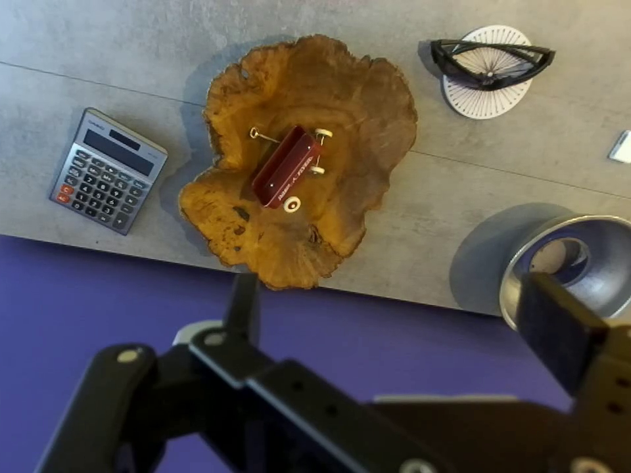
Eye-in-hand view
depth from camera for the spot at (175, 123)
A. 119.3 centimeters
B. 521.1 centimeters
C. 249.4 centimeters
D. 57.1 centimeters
D
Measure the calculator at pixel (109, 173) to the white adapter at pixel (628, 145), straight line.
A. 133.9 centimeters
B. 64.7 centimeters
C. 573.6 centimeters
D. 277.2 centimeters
B
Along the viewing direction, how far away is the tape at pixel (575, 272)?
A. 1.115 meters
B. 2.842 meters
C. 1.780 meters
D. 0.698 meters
D
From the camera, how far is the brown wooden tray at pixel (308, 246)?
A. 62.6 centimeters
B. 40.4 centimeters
A
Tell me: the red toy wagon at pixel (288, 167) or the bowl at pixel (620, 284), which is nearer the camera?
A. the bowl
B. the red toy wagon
B
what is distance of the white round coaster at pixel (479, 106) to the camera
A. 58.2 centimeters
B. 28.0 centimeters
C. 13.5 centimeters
A
